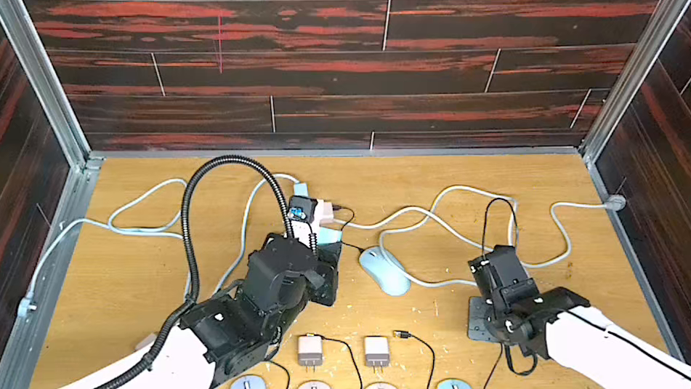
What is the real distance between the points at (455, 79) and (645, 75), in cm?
37.5
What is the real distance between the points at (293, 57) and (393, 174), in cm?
34.5
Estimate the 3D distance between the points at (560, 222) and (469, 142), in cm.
27.5
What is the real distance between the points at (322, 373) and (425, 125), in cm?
60.5
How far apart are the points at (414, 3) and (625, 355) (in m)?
0.681
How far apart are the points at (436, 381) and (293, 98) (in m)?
0.621
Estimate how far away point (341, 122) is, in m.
1.192
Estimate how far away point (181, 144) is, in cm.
125.8
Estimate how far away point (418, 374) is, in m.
0.906
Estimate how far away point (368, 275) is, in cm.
102.1
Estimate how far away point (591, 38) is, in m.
1.035
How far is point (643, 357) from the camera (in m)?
0.517
